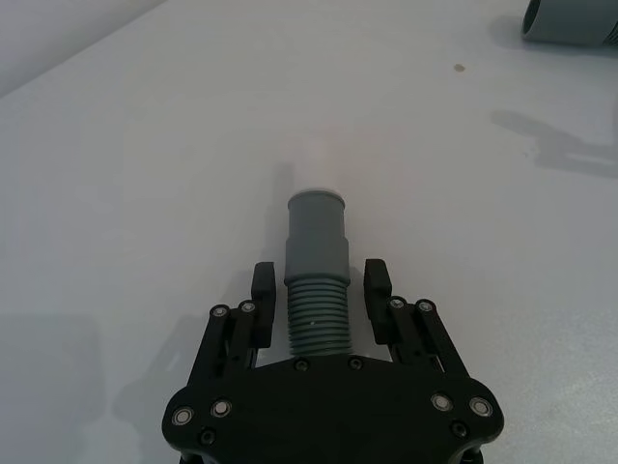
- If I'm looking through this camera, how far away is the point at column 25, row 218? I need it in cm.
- 17.1 cm
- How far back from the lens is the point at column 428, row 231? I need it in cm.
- 17.9 cm
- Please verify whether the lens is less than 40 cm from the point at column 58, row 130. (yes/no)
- Yes
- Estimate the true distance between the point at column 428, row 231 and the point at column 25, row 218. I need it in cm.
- 18.6 cm
